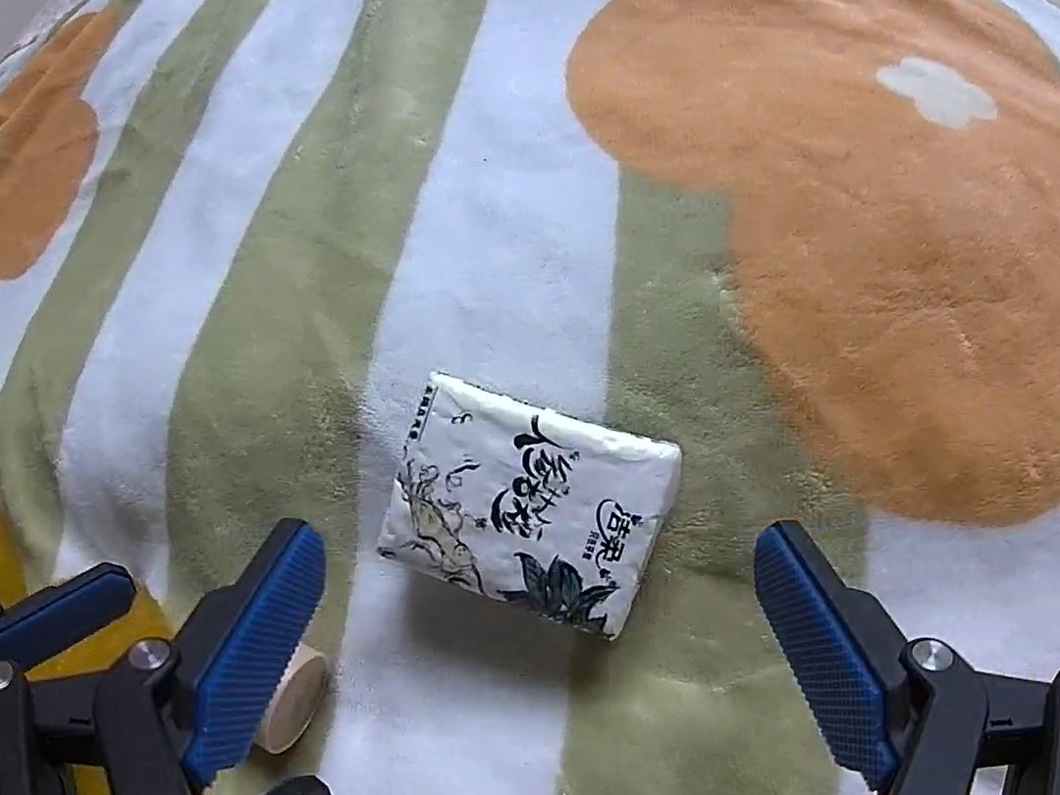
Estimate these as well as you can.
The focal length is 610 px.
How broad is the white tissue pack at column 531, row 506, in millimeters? 60 millimeters
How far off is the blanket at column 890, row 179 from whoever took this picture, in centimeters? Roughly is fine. 15 centimeters
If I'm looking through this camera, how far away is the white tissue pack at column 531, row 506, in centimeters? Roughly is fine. 13 centimeters
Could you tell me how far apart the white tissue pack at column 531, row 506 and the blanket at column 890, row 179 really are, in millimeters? 142 millimeters
